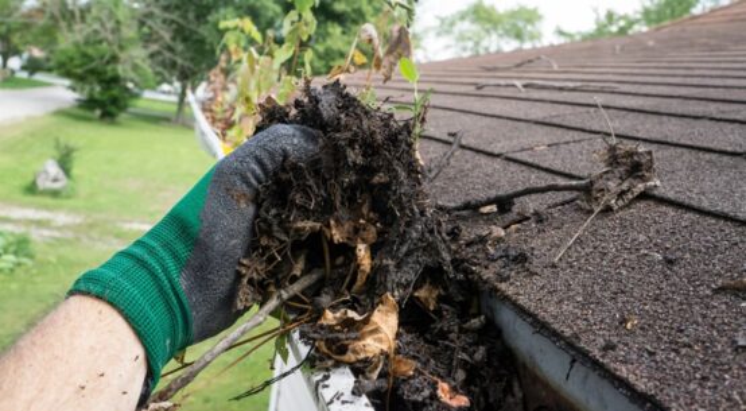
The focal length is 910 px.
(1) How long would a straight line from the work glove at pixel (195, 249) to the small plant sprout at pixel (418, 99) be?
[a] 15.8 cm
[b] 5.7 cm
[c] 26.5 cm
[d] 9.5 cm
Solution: [c] 26.5 cm
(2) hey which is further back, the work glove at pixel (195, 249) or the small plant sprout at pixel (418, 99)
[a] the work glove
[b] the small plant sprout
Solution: [b] the small plant sprout
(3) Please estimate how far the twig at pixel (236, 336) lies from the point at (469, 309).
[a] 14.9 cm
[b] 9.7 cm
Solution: [a] 14.9 cm
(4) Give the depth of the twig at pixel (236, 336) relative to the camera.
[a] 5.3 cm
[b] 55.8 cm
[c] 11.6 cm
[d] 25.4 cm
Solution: [b] 55.8 cm
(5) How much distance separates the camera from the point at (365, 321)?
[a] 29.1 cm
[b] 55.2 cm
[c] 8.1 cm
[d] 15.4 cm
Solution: [b] 55.2 cm
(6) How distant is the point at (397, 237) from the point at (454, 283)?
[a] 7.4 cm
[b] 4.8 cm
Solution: [b] 4.8 cm
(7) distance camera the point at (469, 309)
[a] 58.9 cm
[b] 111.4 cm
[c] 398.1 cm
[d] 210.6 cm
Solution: [a] 58.9 cm
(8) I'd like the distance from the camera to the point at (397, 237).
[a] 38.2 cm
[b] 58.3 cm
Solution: [b] 58.3 cm
